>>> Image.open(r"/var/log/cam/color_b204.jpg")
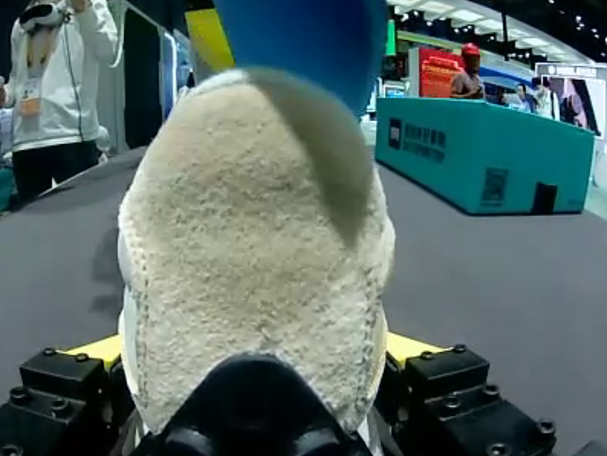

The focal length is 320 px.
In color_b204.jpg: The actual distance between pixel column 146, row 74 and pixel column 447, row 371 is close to 595 cm.
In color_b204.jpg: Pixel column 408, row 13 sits 592 cm from the camera.
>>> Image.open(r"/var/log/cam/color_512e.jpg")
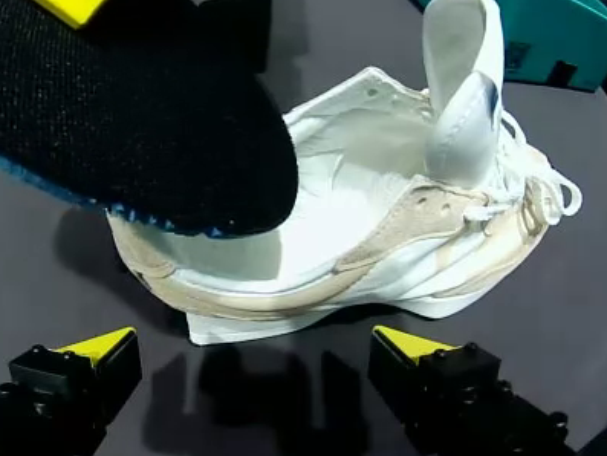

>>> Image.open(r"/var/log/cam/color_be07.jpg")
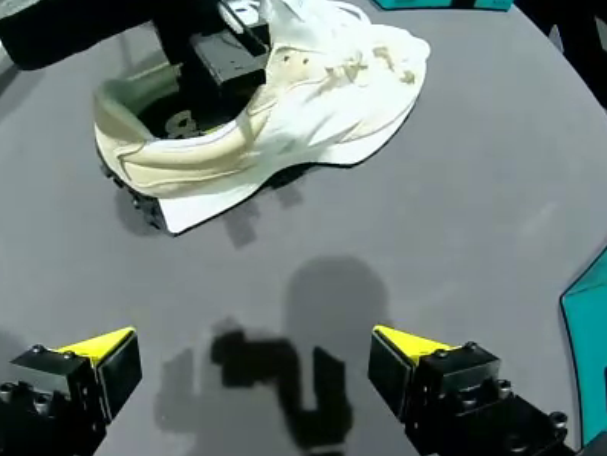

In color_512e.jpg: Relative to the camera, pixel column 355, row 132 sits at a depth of 16 cm.
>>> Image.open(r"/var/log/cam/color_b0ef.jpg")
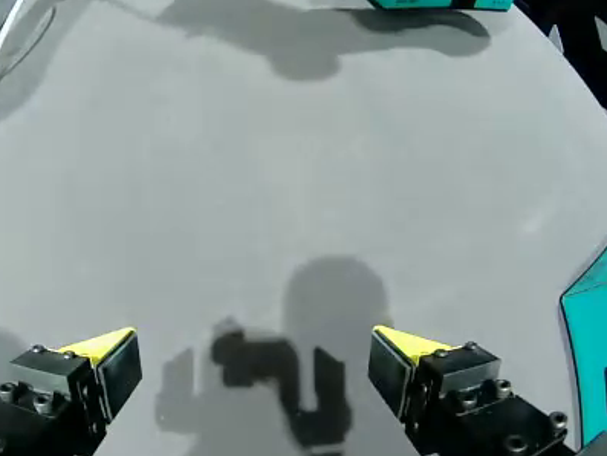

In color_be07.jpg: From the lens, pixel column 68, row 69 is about 30 cm away.
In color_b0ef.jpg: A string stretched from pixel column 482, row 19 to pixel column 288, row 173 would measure 43 cm.
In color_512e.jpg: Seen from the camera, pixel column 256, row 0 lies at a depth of 36 cm.
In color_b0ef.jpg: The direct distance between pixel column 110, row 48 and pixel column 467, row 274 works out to 47 cm.
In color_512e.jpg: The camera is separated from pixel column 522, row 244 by 17 cm.
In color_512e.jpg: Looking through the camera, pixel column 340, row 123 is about 15 cm away.
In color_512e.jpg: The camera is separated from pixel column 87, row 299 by 19 cm.
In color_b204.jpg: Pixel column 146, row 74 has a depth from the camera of 465 cm.
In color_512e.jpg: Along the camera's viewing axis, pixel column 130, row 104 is 6 cm out.
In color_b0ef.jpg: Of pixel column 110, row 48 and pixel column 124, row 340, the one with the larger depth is pixel column 110, row 48.
